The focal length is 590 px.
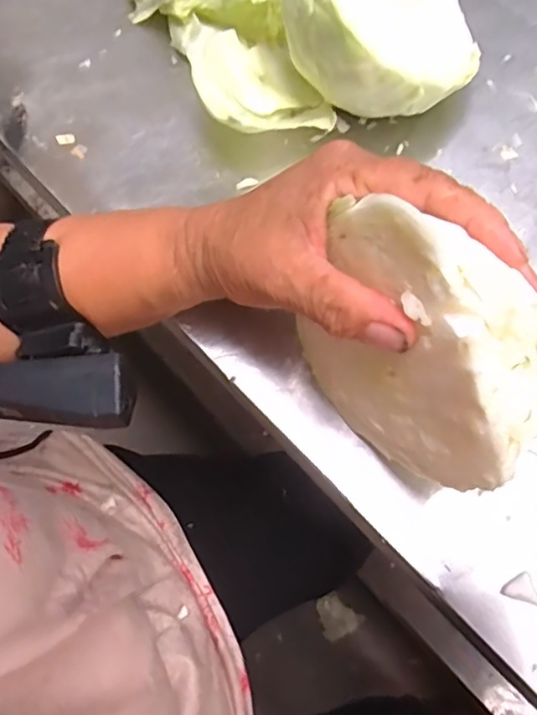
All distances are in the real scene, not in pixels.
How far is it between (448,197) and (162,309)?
14.4 cm

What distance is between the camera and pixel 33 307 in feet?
0.90

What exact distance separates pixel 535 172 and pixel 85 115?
0.29 m

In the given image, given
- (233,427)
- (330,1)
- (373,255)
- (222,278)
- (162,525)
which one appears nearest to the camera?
(373,255)

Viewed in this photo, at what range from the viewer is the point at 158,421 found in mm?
1020

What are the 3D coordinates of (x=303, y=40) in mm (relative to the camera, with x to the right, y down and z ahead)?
(20, -179, 322)

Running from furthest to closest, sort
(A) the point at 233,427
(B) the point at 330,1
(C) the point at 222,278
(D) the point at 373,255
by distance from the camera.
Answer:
(A) the point at 233,427 > (B) the point at 330,1 > (C) the point at 222,278 > (D) the point at 373,255

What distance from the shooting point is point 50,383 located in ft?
0.91

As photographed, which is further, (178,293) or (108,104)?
(108,104)

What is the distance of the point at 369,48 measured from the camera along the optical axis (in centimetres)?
30.1

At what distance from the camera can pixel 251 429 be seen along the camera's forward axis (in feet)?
2.98

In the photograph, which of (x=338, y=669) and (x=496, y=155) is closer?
(x=496, y=155)

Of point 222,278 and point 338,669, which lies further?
point 338,669

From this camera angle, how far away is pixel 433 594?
0.903 feet

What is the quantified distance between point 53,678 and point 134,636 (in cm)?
6.0

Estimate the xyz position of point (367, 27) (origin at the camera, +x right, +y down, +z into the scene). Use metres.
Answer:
(0.053, -0.177, 0.306)

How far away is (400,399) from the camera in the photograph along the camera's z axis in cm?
24.3

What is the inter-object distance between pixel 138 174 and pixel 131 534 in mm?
268

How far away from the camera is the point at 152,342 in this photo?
101.1 cm

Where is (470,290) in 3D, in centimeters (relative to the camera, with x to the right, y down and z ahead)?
(6.9, -2.3, 19.9)

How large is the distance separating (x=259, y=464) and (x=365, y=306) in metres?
0.40

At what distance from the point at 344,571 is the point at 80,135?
484 millimetres

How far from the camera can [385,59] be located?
0.30m
